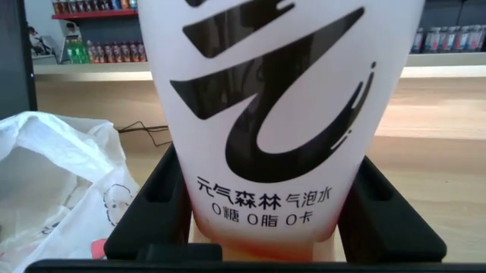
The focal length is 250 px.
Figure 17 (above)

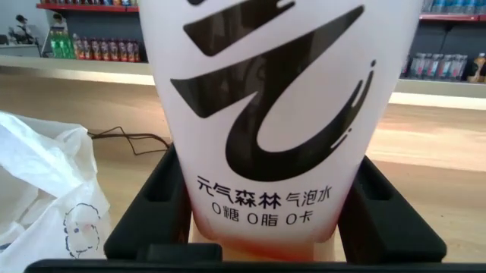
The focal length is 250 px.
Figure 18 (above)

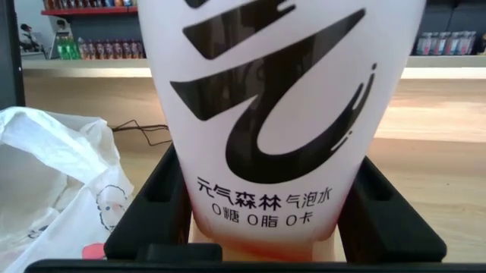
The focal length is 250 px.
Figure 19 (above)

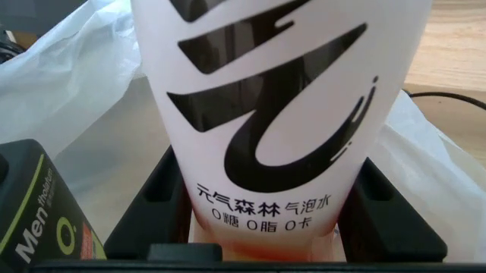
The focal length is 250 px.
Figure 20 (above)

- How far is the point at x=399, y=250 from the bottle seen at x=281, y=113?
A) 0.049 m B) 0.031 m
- A) 0.049 m
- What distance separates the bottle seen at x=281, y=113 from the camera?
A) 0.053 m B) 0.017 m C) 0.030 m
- A) 0.053 m
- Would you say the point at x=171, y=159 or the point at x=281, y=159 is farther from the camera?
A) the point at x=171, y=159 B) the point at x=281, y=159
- A) the point at x=171, y=159
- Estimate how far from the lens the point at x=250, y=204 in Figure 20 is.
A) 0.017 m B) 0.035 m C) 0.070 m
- C) 0.070 m
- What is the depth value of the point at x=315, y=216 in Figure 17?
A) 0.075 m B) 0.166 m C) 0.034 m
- A) 0.075 m
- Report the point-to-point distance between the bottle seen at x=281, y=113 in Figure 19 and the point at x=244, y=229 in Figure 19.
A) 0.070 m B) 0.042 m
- B) 0.042 m
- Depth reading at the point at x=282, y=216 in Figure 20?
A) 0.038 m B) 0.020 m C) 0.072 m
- C) 0.072 m
